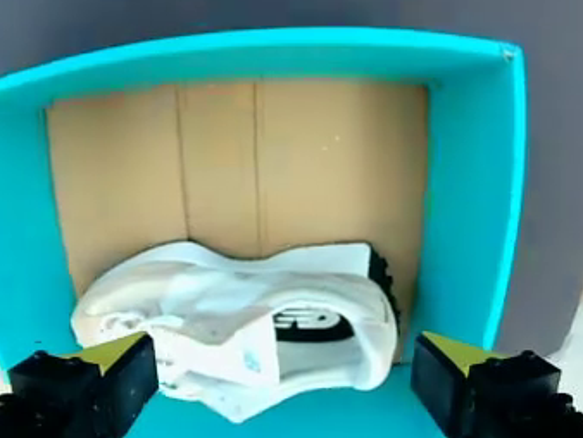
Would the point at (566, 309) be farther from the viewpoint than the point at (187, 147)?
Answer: Yes.
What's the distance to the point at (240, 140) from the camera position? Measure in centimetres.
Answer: Approximately 29.5cm.
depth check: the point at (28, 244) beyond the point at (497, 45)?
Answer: Yes.
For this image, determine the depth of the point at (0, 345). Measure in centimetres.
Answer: About 21.9cm from the camera.
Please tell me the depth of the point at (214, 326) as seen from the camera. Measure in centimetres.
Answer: Looks like 22.8cm.
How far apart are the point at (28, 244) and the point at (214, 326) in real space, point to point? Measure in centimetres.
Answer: Estimated: 20.0cm.
